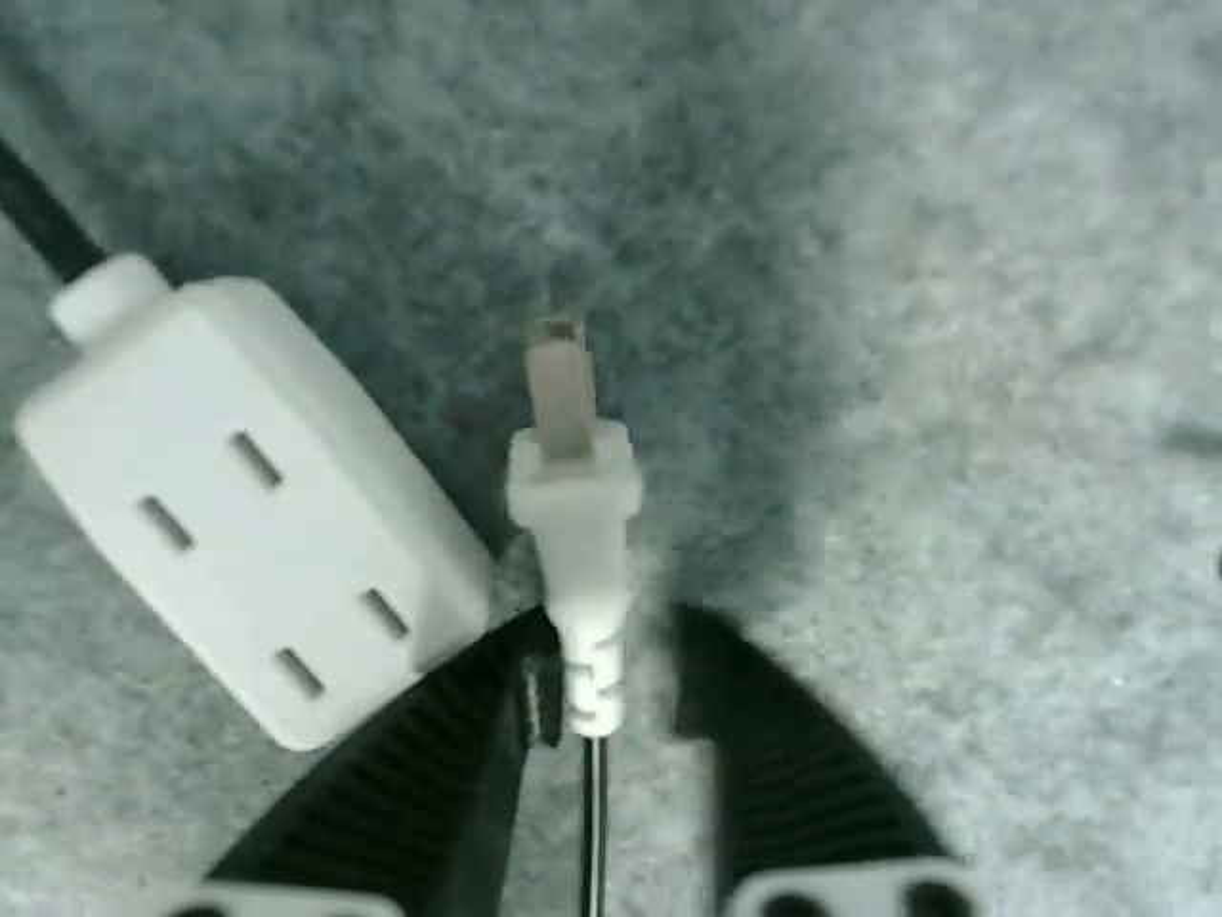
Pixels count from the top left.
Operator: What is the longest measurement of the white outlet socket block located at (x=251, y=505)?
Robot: 0.056 meters
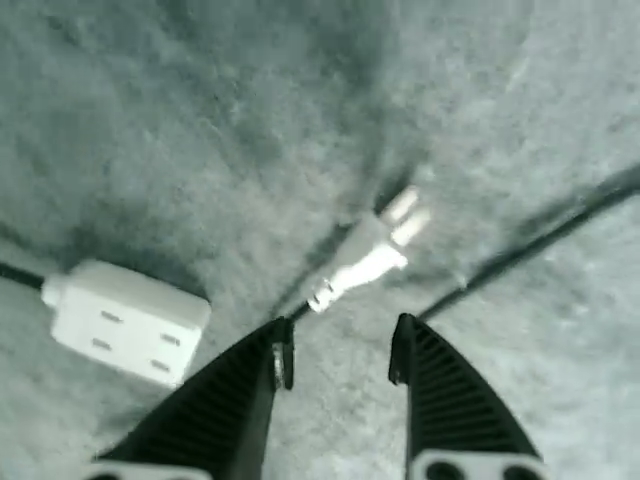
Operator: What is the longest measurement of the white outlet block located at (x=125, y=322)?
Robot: 0.059 meters
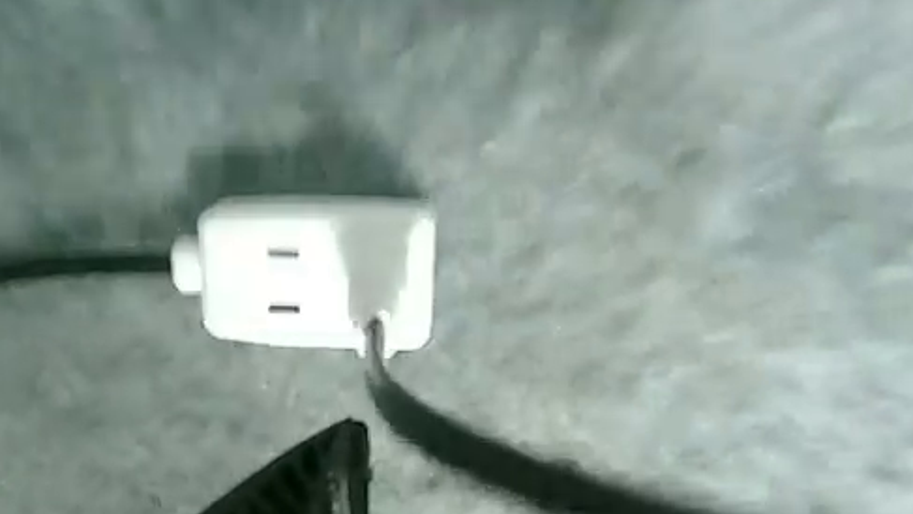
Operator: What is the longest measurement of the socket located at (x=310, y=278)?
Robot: 0.056 meters
